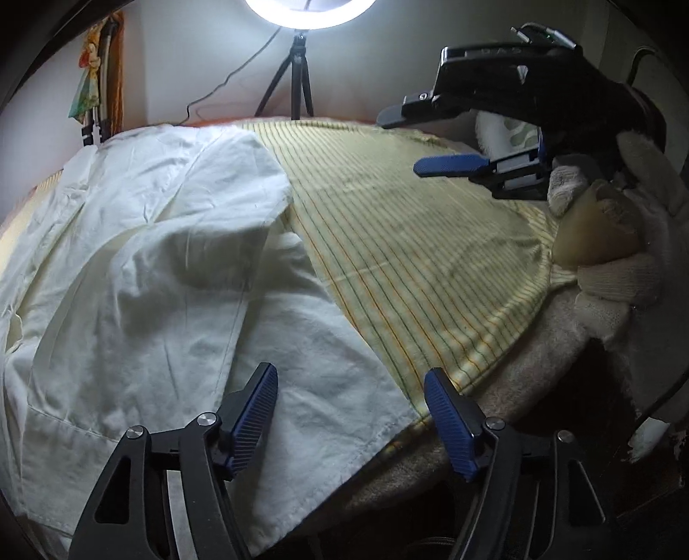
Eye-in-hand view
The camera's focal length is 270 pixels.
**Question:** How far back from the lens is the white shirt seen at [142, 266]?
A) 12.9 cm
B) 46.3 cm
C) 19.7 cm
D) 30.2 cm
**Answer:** A

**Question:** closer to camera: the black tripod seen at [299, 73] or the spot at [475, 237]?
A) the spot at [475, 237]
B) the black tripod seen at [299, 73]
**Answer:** A

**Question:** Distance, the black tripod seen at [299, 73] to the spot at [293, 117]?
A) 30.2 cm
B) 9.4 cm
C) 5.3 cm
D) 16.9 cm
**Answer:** B

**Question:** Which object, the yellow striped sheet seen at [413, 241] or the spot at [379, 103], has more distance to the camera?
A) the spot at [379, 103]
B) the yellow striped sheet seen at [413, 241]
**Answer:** A

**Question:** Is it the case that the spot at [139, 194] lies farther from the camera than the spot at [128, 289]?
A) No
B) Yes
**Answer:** B

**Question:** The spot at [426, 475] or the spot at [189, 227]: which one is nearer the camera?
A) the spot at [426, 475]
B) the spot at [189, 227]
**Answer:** A

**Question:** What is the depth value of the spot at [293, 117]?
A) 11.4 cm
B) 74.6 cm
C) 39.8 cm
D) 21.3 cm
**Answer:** C

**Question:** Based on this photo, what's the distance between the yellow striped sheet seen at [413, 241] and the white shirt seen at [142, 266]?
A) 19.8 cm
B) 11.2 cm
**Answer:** A

